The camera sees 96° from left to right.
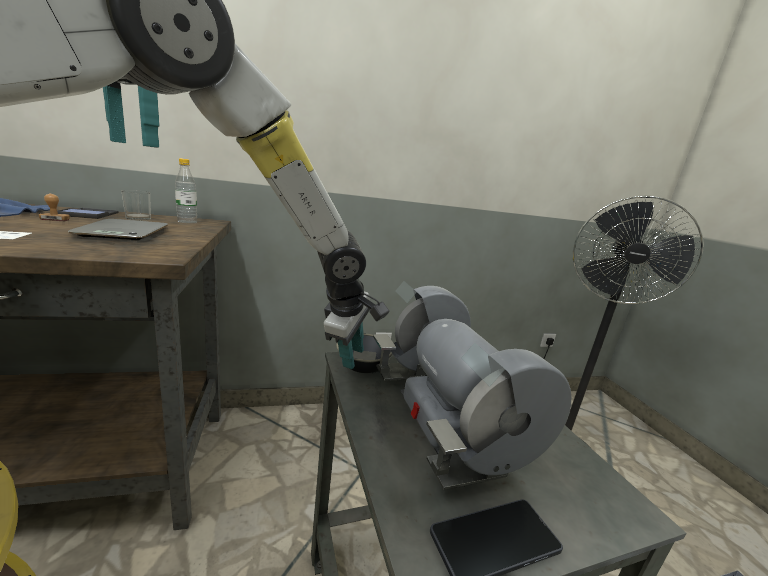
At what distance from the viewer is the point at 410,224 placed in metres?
1.579

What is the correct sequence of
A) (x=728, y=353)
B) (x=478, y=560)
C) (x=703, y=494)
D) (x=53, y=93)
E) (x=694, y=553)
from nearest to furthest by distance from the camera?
(x=53, y=93), (x=478, y=560), (x=694, y=553), (x=703, y=494), (x=728, y=353)

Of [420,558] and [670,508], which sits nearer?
[420,558]

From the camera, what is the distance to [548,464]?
598 millimetres

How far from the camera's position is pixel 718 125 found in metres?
1.689

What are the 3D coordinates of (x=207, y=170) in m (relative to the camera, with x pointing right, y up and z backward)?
(-0.673, 0.448, -1.314)

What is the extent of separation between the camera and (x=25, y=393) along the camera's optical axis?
124.2 cm

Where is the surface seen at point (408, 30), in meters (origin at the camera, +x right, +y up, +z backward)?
(0.094, 0.986, -1.319)

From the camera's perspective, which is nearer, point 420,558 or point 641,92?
point 420,558

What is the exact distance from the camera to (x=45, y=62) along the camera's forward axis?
26.7cm

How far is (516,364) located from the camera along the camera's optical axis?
46.2 cm

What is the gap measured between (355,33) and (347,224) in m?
0.708

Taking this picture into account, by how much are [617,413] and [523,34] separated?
2042mm

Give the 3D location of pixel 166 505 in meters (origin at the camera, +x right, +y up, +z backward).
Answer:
(-0.738, -0.738, -1.169)

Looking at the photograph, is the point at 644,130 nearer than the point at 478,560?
No

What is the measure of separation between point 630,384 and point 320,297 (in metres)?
1.912

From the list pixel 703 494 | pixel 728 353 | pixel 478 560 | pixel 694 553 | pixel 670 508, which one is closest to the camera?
pixel 478 560

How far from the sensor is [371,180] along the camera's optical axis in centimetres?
147.2

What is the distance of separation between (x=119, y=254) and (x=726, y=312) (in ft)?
7.842

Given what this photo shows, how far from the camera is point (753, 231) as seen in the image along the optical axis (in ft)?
5.071

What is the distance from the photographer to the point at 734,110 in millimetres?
1630

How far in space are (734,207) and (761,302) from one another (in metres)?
0.454

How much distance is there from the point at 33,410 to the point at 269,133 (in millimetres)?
1434
